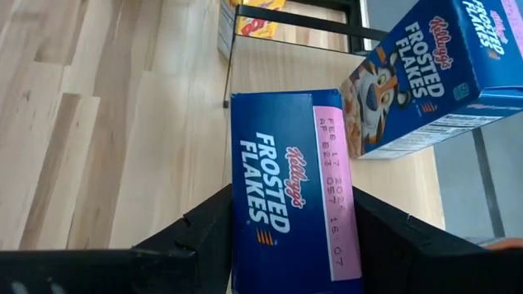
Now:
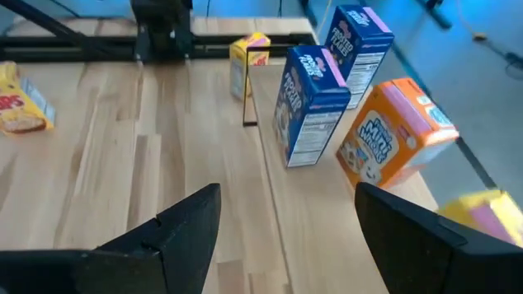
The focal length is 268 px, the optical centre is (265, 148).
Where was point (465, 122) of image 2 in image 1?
hidden
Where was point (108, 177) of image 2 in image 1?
[7, 154]
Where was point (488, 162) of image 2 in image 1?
[499, 161]
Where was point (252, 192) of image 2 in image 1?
hidden
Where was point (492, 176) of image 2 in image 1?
[496, 176]
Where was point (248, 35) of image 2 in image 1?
out of view
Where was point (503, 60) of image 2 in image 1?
out of view
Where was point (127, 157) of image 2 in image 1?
[42, 126]
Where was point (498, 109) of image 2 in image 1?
out of view
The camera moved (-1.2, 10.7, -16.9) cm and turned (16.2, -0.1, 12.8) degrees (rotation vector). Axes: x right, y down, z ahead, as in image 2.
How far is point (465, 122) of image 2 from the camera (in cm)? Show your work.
Same point in image 1: hidden, so can't triangulate
Depth by eye ≈ 186.7 cm
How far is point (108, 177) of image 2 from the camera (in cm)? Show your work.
Same point in image 1: (7, 154)
Lens distortion: small
Without the rotation = (7, 154) rotated by (-16.2, 0.1, -12.8) degrees = (4, 295)
Disparity in y = 295 - 177 = 118 px
Pixels from centre = 295 - 148 = 147 px
Depth = (focal length · move down - pixels from centre · move ahead) / disparity = (268 · 10.7 - 147 · (-16.9)) / 118 = (2867.6 - (-2484.3)) / 118 = 5351.9 / 118 = 45.4 cm
